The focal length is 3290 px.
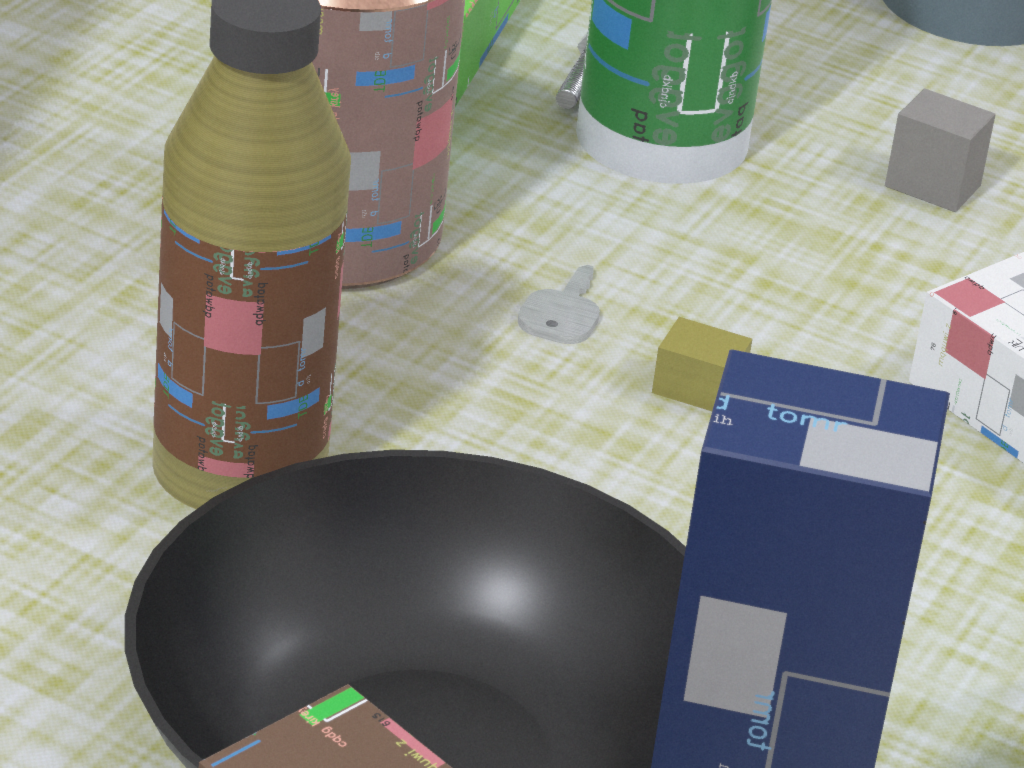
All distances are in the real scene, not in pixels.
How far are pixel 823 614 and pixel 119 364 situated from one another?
0.369 m

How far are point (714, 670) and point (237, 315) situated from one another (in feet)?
0.810

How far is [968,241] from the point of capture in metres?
1.130

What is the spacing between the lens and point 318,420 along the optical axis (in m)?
0.962

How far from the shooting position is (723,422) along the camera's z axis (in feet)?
2.307

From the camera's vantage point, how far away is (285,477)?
2.995ft

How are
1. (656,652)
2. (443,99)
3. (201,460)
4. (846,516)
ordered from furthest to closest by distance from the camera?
(443,99)
(201,460)
(656,652)
(846,516)

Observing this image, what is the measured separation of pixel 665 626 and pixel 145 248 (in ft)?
0.872

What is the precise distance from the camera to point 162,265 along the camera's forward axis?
0.937 meters

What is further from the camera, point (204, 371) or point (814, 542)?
point (204, 371)

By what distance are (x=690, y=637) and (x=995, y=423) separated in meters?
0.329

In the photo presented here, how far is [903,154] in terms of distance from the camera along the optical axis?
45.03 inches

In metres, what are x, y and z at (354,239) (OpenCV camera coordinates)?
(-0.051, -0.046, 1.055)

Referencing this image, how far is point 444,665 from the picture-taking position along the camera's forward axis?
0.915 m

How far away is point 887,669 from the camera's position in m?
0.717

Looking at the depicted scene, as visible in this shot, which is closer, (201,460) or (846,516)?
(846,516)

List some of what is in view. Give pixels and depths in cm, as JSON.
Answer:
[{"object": "block", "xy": [939, 149], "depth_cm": 113.5}]

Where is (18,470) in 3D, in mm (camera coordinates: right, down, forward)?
(-147, 26, 976)
